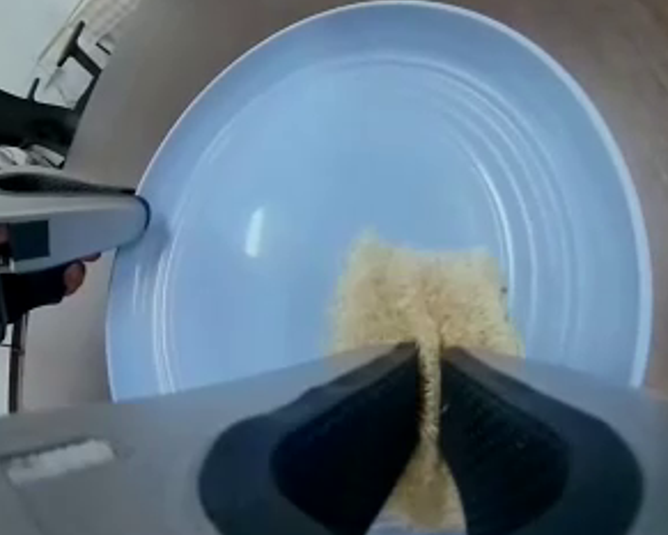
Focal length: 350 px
If you measured from the camera, would the sponge near (x=416, y=292) or the spot at pixel (x=586, y=194) be closer? Answer in JSON.
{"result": "spot at pixel (x=586, y=194)"}
The spot at pixel (x=129, y=272) and the spot at pixel (x=297, y=354): which one is nearer to the camera? Answer in JSON.
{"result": "spot at pixel (x=297, y=354)"}
Estimate, in the real 3D scene, the distance from the sponge near (x=416, y=292) to the spot at pixel (x=161, y=285). Give it in m. Answer in JSON.
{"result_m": 0.153}
Which is farther out, the spot at pixel (x=161, y=285) or the spot at pixel (x=336, y=145)? Answer in JSON.
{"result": "spot at pixel (x=161, y=285)"}
Of the spot at pixel (x=609, y=246) and the spot at pixel (x=405, y=74), which is a longer way from the camera? Answer in JSON.
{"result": "spot at pixel (x=405, y=74)"}
I need the actual distance from the spot at pixel (x=297, y=354) to the spot at pixel (x=609, y=246), not the on-screen one. Give it in m. Answer in JSON.
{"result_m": 0.135}
